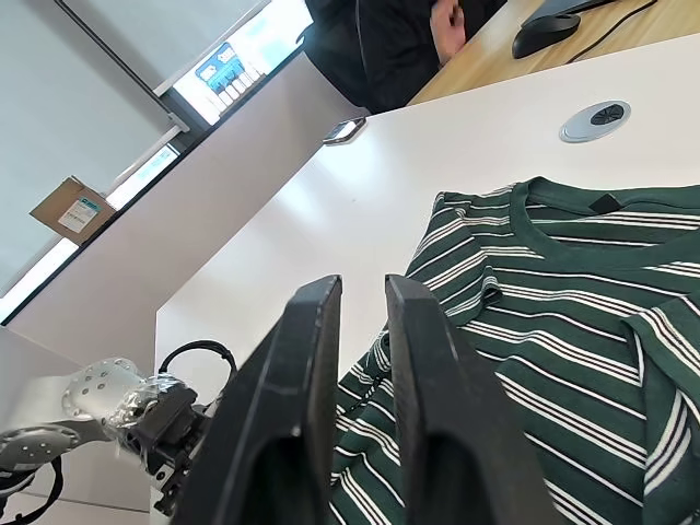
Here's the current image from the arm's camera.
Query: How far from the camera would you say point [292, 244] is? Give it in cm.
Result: 57.9 centimetres
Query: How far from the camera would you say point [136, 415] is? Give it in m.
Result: 0.267 metres
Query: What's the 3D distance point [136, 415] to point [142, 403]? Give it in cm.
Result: 1.0 centimetres
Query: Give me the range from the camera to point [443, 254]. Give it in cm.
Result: 30.5 centimetres
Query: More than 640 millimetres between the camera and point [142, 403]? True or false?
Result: false
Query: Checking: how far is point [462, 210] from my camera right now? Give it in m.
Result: 0.334 metres
